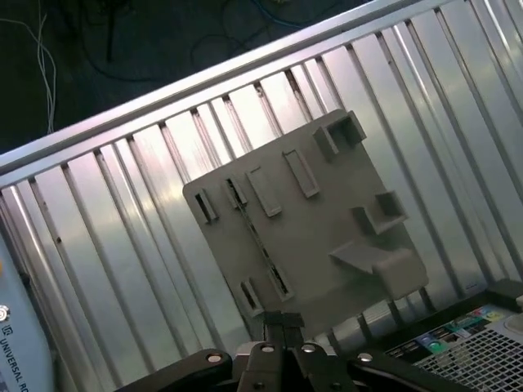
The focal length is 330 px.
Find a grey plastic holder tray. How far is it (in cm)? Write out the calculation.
Pixel: (295, 216)
Edges: (265, 144), (349, 316)
Span in the image = √((349 − 265)² + (316 − 144)²) = 191 px
True span ≈ 21.4 cm
Depth = focal length × true span ÷ span in the image = 330 × 21.4 ÷ 191 = 37.0 cm
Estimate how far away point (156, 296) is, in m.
0.36
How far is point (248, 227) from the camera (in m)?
0.36
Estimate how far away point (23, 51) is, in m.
1.18
